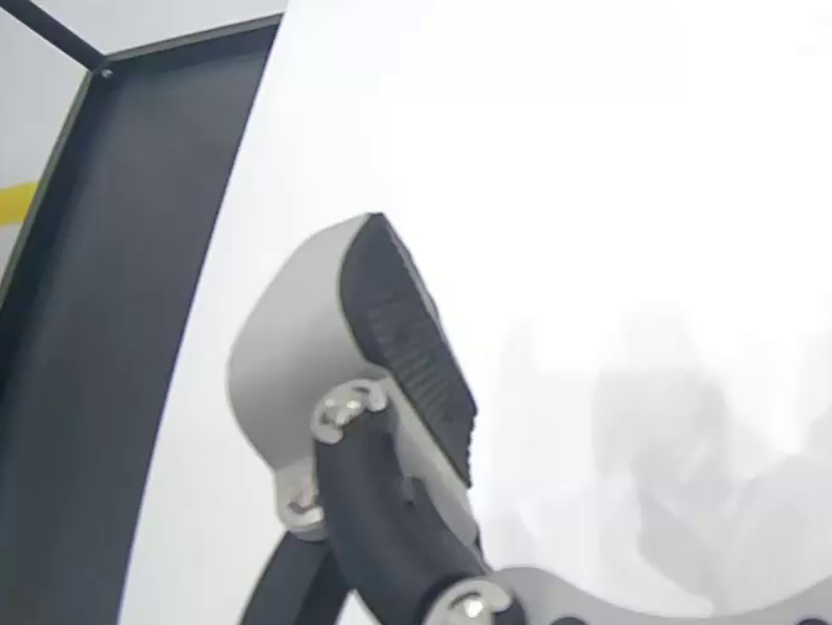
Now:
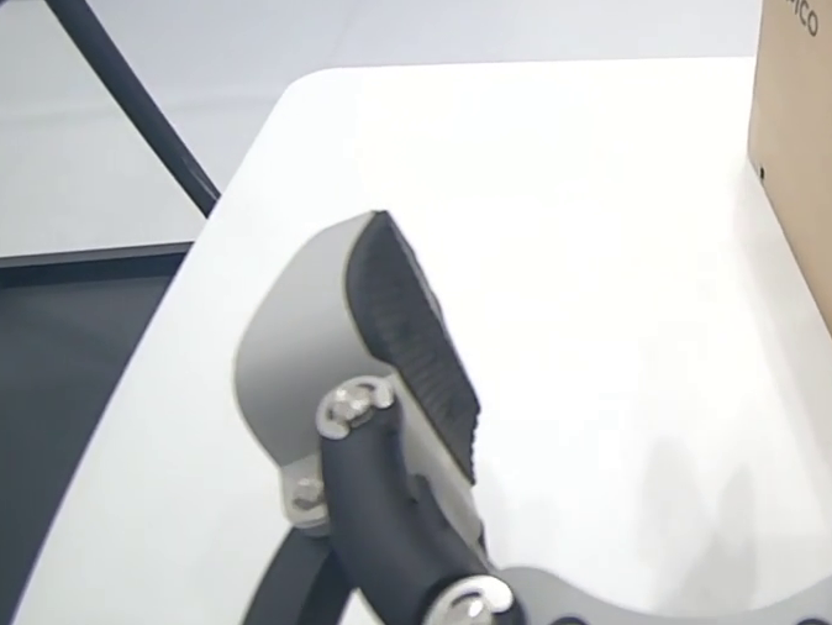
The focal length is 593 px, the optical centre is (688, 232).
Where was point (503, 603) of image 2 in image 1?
on the gripper
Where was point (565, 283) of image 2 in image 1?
out of view
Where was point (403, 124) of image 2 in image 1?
out of view
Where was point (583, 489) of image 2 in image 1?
[760, 87]
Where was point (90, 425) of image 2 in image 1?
hidden
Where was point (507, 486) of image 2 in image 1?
[677, 89]
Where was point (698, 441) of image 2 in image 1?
out of view
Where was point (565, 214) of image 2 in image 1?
out of view
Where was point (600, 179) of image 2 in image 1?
out of view
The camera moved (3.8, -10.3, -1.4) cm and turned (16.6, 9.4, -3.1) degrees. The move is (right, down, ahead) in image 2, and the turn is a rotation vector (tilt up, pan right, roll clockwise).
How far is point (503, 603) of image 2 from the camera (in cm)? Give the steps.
Same point in image 1: it moves with the camera, so can't triangulate
Depth ≈ 6.0 cm
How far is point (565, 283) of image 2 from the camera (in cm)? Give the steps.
Same point in image 1: out of view, so can't triangulate
Depth ≈ 33.9 cm
